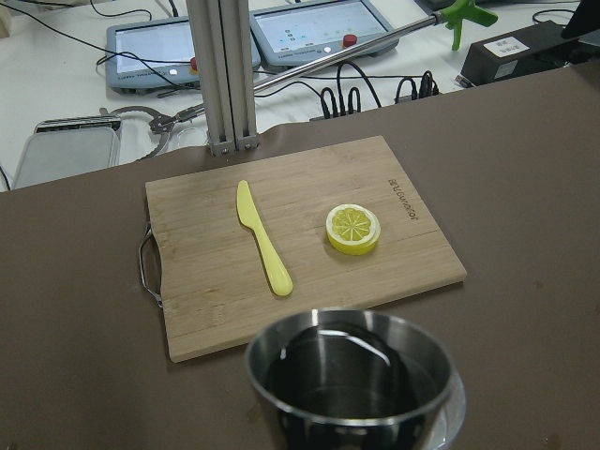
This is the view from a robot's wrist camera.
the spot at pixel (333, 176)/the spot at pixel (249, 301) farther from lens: The spot at pixel (333, 176)
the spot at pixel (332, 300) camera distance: 462 mm
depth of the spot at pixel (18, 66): 895 mm
